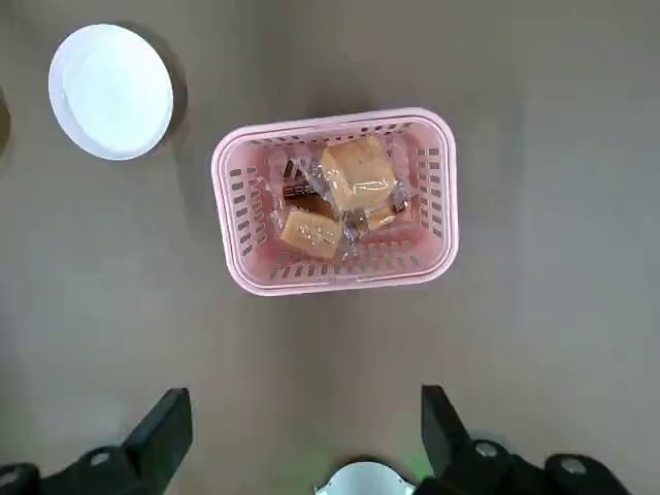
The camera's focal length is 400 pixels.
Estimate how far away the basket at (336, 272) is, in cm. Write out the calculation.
True size ≈ 27.7 cm
Opposite edges: (219, 217), (457, 191)
Size in pixels = √((457 − 219)² + (217 − 191)²) = 239 px
Distance = focal length × true size / size in pixels = 400 × 27.7 / 239 = 46.4 cm
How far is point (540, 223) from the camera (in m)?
0.598
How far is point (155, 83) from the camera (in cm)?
57.8
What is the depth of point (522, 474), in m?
0.093
